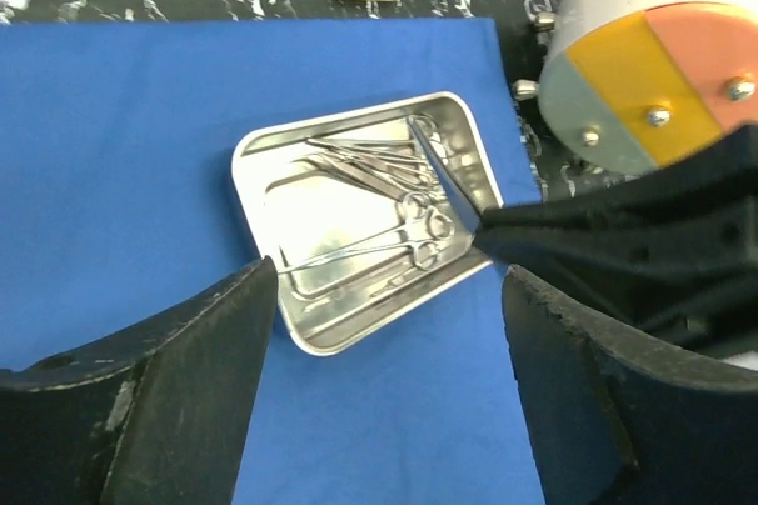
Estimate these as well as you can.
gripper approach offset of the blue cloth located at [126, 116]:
16.7 centimetres
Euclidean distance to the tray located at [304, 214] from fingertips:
24.4 centimetres
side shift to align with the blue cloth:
left by 17.2 centimetres
